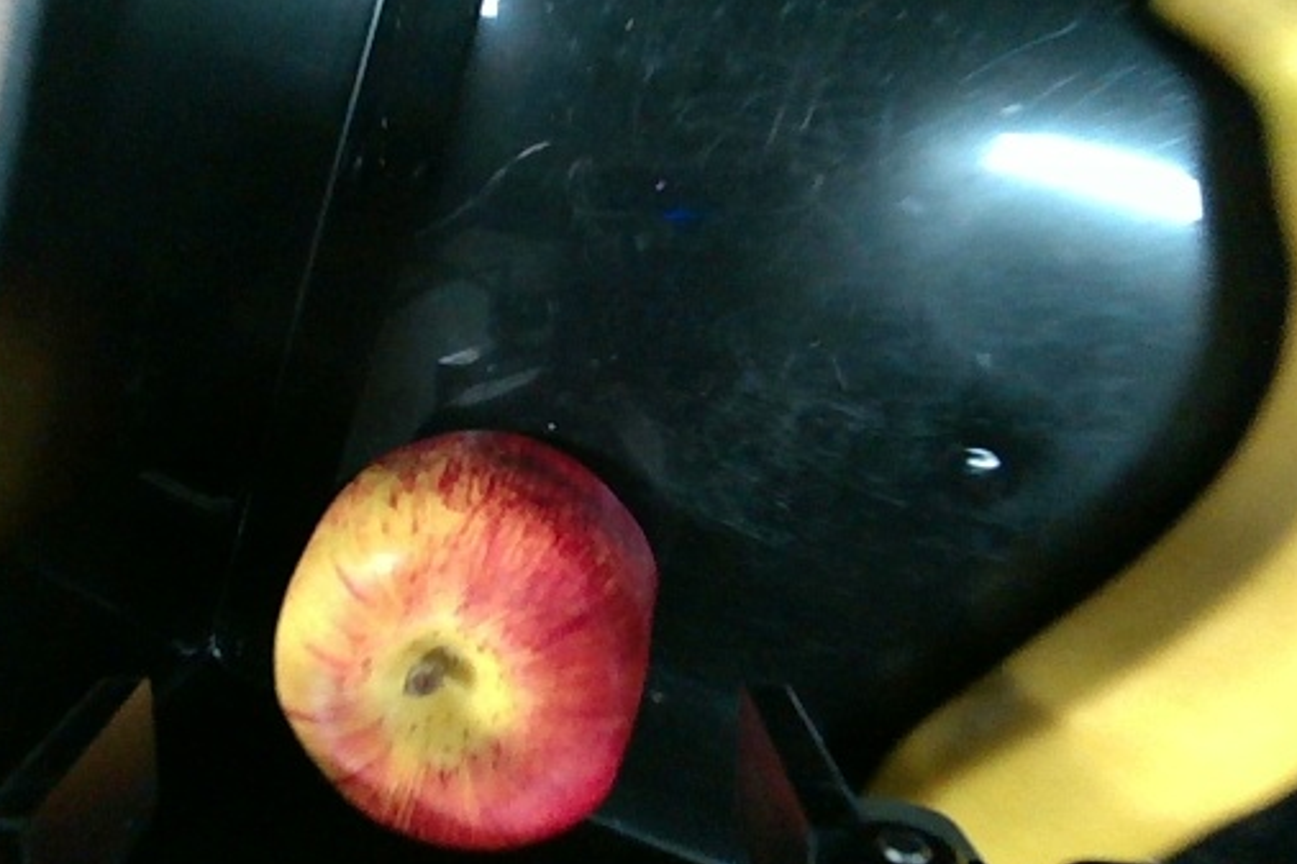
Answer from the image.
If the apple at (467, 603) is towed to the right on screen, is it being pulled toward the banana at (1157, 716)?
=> yes
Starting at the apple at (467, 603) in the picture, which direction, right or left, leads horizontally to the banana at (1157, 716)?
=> right
